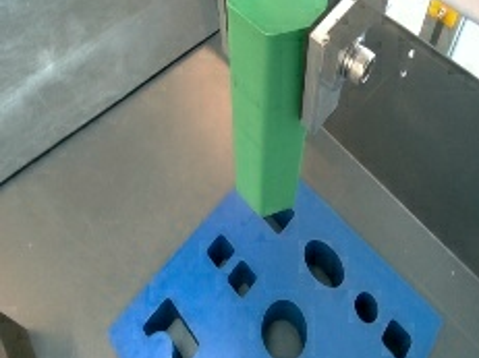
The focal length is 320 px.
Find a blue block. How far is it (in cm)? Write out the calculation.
Position in the image: (355, 325)
Edges: (139, 294), (417, 294)
Apparent size = 417 - 139 = 278 px
True size ≈ 27.7 cm
Distance from the camera = focal length × true size / apparent size = 320 × 27.7 / 278 = 31.9 cm
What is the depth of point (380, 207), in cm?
42.2
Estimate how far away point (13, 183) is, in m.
0.44
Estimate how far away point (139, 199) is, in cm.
43.1
